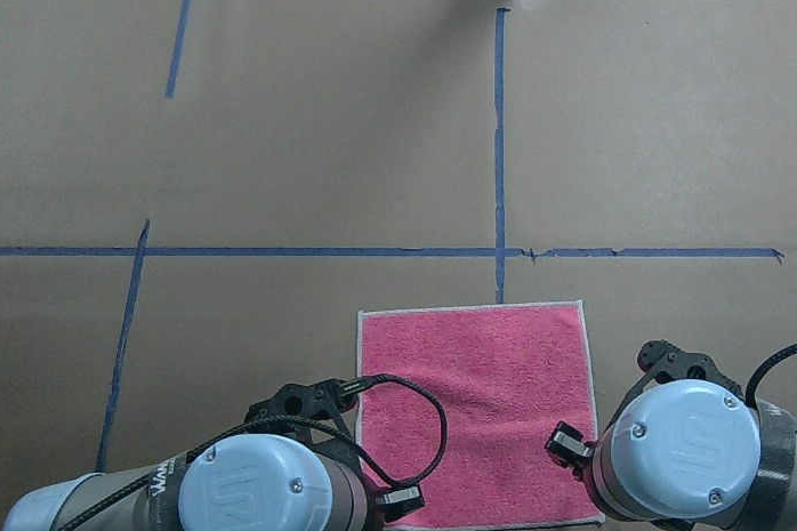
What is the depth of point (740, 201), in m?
0.927
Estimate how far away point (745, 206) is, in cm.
92.6
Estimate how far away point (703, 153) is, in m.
0.944
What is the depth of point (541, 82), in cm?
98.2
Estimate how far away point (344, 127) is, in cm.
95.4
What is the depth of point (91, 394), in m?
0.831
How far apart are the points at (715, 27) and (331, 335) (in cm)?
62.0
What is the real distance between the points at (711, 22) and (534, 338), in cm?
49.3
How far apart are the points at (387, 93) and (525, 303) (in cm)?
32.8
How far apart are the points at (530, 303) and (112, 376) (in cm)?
45.0
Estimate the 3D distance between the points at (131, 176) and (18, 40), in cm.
25.7
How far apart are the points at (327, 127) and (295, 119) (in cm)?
4.4
